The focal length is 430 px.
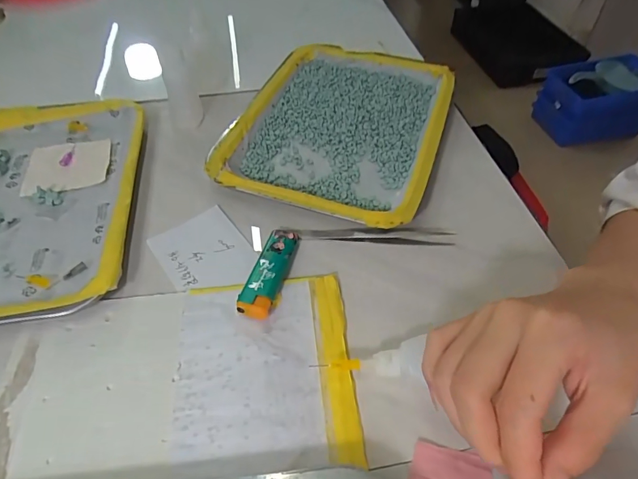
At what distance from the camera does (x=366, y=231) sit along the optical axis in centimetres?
34.2

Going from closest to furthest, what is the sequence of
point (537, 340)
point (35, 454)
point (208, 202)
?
1. point (537, 340)
2. point (35, 454)
3. point (208, 202)

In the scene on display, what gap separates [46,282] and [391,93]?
0.370 metres

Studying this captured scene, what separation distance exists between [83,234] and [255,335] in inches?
6.99

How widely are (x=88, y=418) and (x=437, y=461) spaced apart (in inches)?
7.99

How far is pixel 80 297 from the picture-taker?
29.4 cm

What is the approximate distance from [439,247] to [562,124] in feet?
5.985

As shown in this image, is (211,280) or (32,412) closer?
(32,412)

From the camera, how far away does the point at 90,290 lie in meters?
0.296

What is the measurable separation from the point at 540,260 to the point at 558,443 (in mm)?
180

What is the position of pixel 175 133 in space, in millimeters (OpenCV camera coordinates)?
(-143, -106, 435)

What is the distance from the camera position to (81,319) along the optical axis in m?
0.298

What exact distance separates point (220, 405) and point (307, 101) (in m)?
0.318

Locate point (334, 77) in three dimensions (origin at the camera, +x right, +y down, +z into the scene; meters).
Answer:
(0.018, -0.183, 0.492)

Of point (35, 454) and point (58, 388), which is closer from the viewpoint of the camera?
point (35, 454)

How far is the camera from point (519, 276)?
324mm

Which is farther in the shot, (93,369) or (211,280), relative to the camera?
(211,280)

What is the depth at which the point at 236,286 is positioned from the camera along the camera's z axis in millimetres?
316

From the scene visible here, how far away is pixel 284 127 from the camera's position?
1.423 feet

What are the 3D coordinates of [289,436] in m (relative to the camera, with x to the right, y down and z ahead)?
(-0.017, 0.112, 0.248)

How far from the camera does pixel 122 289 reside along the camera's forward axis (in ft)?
1.037

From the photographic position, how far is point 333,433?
0.815 ft

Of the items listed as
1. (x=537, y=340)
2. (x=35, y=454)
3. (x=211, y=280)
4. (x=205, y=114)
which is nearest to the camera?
(x=537, y=340)
